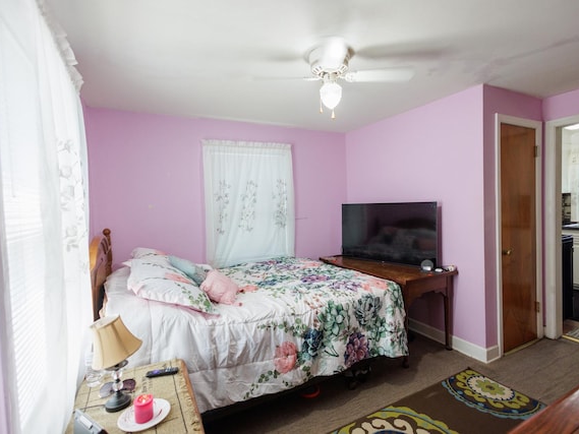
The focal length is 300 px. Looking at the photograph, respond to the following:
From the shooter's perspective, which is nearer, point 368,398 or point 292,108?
point 368,398

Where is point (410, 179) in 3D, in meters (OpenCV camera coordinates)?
(1.30, -0.40, 3.16)

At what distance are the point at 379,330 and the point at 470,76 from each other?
210 centimetres

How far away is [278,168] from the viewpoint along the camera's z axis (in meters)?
3.63

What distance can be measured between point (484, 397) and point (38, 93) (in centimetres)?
299

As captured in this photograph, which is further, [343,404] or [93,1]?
[343,404]

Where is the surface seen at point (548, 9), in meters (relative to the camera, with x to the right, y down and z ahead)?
(1.31, -1.04, 1.48)

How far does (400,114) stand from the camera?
3.25 m

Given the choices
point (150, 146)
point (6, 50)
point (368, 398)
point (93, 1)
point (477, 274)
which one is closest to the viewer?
point (6, 50)

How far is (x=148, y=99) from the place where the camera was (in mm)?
2628

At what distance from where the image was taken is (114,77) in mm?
2178

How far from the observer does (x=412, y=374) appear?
2.42m

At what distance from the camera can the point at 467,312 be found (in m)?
2.69

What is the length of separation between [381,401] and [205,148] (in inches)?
111

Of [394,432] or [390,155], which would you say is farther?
[390,155]

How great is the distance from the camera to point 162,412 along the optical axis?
3.97 ft

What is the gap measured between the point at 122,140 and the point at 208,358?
2.26 metres

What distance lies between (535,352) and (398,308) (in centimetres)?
152

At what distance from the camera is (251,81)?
2295mm

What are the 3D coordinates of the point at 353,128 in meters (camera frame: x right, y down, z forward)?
(0.84, -1.16, 3.89)

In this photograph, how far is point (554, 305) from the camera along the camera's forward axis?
9.44 ft

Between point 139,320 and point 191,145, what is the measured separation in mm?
2068

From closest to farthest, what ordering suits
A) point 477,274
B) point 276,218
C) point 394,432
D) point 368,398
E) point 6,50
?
point 6,50 → point 394,432 → point 368,398 → point 477,274 → point 276,218
